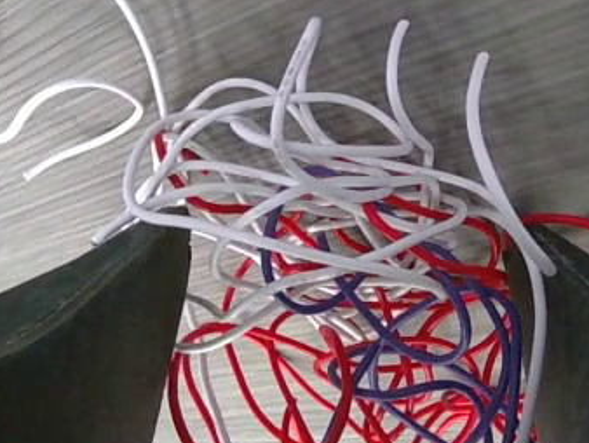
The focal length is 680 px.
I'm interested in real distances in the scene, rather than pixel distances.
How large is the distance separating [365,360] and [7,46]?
0.360 ft

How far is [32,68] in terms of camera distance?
0.165 metres

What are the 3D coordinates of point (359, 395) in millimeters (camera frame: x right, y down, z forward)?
(15, 38, 154)

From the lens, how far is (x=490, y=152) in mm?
137

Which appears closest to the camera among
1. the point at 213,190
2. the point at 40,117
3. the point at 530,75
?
the point at 530,75

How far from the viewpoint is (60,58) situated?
6.28 inches

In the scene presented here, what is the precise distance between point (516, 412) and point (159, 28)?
106 mm

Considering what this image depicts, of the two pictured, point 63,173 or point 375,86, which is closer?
point 375,86

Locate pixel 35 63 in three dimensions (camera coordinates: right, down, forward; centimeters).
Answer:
(-6.1, -3.7, 16.3)

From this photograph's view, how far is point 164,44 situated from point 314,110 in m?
0.035

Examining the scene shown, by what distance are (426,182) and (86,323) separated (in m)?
0.068

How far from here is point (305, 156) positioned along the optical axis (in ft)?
0.439

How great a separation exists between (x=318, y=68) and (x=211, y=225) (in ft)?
0.125

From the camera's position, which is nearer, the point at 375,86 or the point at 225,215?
the point at 375,86

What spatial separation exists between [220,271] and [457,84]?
82 mm

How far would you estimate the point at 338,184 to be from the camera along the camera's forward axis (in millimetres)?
132

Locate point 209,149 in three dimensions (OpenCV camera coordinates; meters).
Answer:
(-0.019, -0.017, 0.161)

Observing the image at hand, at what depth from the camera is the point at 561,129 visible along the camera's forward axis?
0.419 feet

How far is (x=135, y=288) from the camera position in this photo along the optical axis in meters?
0.118

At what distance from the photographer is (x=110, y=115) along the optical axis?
6.58 inches

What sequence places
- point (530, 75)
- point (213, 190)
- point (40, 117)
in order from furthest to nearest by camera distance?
point (40, 117), point (213, 190), point (530, 75)

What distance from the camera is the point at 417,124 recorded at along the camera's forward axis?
0.138 m

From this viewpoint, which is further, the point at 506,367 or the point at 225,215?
the point at 225,215
